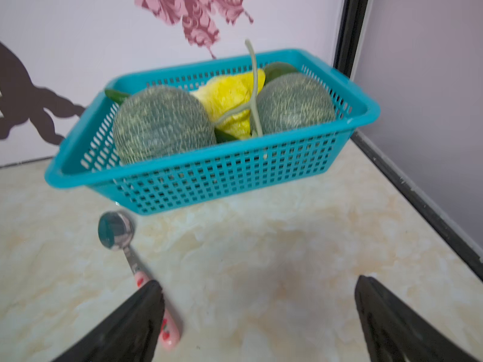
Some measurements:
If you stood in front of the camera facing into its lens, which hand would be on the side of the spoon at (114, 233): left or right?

right

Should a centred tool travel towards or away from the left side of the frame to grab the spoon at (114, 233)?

towards

